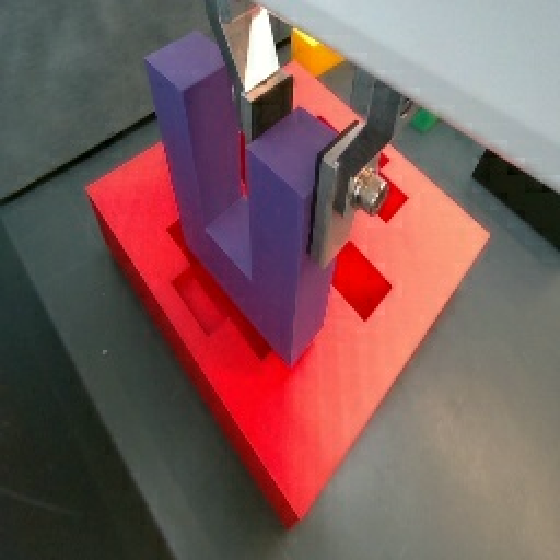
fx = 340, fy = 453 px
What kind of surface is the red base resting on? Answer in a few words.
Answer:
A flat dark grey surface
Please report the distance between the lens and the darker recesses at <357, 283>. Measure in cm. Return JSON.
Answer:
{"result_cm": 27.6}
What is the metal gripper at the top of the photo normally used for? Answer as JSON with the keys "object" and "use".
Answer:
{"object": "gripper", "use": "grasping and moving objects"}
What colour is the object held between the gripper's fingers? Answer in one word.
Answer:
Purple
